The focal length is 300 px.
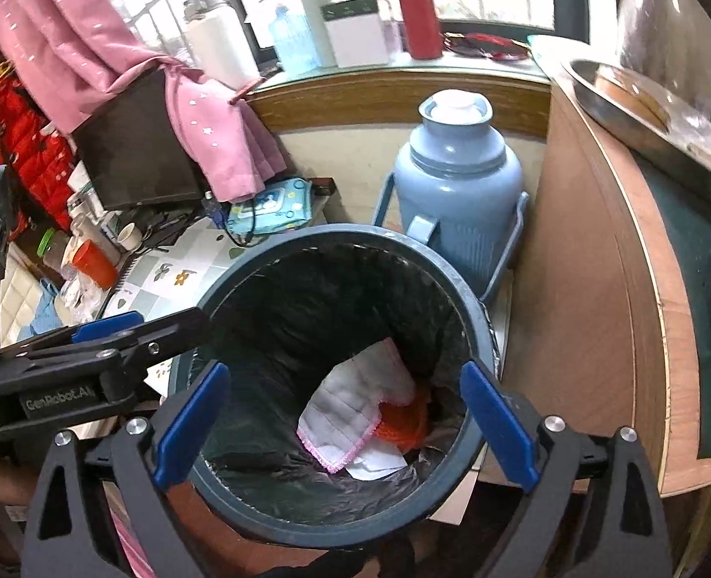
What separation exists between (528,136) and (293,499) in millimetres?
518

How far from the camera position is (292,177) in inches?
22.28

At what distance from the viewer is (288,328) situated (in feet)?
1.158

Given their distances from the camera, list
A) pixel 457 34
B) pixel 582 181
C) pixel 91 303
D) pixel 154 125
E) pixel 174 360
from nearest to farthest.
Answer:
pixel 582 181 < pixel 174 360 < pixel 457 34 < pixel 154 125 < pixel 91 303

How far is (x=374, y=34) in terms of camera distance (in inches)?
12.66

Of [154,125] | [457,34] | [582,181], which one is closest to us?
[582,181]

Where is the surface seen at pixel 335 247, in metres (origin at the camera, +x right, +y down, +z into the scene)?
(-0.020, -0.040, 0.288)

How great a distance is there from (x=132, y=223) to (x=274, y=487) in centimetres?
80.6

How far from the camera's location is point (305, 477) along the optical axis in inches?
10.89

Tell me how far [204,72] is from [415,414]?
71.5cm

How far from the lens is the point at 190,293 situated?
0.535m

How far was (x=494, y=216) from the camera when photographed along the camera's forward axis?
273mm

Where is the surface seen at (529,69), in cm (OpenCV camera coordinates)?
(25.1, -30.7, 28.6)

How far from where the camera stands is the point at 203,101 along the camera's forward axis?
40.5 cm

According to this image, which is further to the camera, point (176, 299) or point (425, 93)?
point (176, 299)

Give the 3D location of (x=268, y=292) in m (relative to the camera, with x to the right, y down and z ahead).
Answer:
(-0.093, 0.004, 0.311)

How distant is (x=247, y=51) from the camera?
42.7cm

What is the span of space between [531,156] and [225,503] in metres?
0.543

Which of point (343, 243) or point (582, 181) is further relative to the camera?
point (343, 243)

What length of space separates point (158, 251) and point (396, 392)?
2.210 ft

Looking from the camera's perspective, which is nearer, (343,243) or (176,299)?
(343,243)

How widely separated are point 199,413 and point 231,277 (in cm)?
21.2

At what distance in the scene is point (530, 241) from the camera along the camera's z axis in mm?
395
